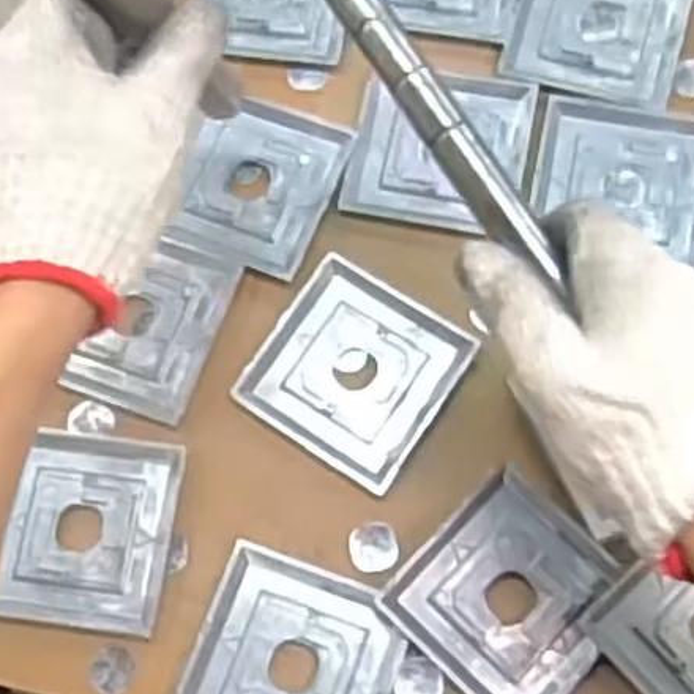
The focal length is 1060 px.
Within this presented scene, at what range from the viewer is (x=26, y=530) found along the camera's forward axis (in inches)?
20.10

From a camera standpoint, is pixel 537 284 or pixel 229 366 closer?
pixel 537 284

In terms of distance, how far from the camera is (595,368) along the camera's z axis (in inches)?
14.02

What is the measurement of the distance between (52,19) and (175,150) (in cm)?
6.4

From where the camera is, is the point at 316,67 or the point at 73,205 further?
the point at 316,67

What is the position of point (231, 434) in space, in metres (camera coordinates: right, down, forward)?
(-0.057, 0.043, 0.519)

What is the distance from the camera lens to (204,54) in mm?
425

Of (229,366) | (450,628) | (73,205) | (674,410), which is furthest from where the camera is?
(229,366)

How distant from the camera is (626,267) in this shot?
1.193ft

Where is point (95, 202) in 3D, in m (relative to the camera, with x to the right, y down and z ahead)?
(-0.090, -0.052, 0.383)

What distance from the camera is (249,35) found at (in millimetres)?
587

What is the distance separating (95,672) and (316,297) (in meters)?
0.207

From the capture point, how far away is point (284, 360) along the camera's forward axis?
527 mm

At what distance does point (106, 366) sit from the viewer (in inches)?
21.00

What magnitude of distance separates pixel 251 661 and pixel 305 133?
0.270 meters

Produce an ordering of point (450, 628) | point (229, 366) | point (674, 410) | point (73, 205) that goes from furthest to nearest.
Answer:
1. point (229, 366)
2. point (450, 628)
3. point (73, 205)
4. point (674, 410)

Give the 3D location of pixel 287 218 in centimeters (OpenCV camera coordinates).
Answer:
(-3.1, -6.6, 54.9)

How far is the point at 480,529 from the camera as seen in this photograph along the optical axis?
1.608 ft

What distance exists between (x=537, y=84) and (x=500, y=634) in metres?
0.286

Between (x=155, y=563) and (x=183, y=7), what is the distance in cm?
25.1

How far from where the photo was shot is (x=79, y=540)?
1.667 feet

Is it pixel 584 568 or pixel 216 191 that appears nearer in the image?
pixel 584 568

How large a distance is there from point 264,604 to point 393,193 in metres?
0.216
